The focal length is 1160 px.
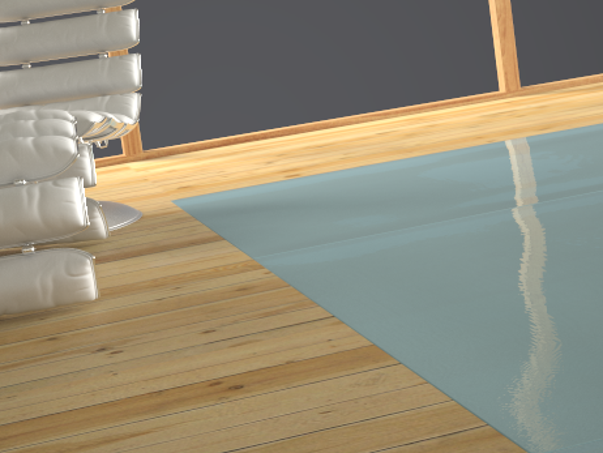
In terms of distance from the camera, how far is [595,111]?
15.6ft

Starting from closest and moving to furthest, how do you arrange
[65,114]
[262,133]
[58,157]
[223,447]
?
1. [223,447]
2. [58,157]
3. [65,114]
4. [262,133]

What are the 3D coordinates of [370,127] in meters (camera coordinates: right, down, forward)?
(0.31, -0.45, 5.24)

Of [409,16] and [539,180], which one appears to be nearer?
[539,180]

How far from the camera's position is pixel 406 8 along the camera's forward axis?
5.45 m

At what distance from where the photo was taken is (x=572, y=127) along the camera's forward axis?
4419 millimetres

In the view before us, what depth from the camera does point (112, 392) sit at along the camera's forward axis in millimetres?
2042

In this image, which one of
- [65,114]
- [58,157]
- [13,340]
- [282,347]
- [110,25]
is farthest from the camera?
[110,25]

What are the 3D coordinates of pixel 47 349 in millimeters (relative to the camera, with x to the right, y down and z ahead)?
(-515, 248, 2358)

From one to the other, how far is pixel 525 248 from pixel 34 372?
3.72ft

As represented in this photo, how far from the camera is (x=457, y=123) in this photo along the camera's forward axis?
498cm

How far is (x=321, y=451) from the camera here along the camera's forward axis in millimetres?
1676

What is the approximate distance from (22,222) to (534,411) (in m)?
1.28

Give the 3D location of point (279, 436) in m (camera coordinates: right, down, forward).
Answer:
(-0.03, 0.31, 1.75)

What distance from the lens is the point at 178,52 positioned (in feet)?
16.9

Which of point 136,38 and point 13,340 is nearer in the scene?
point 13,340

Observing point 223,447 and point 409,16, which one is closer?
point 223,447

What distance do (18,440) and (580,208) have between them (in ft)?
5.50

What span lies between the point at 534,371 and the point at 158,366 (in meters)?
0.69

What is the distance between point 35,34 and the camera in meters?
3.88

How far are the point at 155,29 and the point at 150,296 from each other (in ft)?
8.78

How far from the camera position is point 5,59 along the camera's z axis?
3.92 metres

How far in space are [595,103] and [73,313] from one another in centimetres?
306
